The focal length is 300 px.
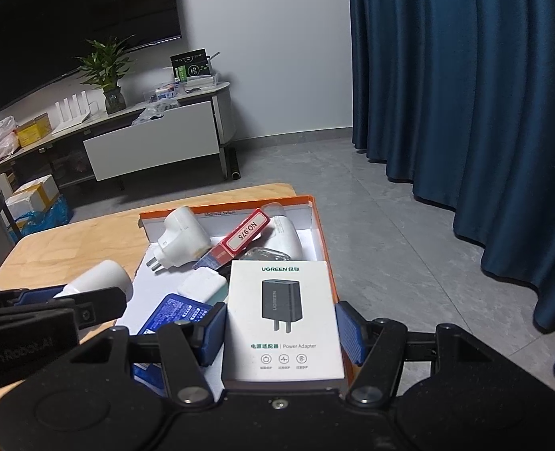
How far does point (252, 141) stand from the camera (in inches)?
67.12

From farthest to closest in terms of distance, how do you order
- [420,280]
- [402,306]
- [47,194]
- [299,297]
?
1. [47,194]
2. [420,280]
3. [402,306]
4. [299,297]

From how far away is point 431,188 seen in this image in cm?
105.6

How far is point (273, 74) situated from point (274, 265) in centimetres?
157.6

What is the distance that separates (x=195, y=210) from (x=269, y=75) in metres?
1.388

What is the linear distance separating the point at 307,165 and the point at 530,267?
1110mm

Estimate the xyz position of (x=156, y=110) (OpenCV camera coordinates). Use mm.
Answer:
(-509, -490, 1122)

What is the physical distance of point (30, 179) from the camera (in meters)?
1.186

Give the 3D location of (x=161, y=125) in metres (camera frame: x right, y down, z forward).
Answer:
(-0.469, -0.408, 1.100)

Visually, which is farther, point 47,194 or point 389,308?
point 47,194

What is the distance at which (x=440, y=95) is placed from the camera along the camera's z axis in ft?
2.784

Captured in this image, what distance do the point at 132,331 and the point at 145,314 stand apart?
0.080 ft

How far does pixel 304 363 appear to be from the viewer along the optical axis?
0.381 ft

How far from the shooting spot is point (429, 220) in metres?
1.010

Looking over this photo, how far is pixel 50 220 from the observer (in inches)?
43.19

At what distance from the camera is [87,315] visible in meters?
0.115

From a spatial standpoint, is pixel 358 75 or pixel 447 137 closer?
pixel 447 137

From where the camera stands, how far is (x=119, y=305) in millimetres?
139

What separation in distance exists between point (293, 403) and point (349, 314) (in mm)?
71

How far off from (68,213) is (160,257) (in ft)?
4.473

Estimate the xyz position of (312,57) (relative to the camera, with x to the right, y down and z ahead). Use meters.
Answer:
(0.187, -0.925, 1.444)

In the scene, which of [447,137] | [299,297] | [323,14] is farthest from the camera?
[323,14]

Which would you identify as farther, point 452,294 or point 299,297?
point 452,294
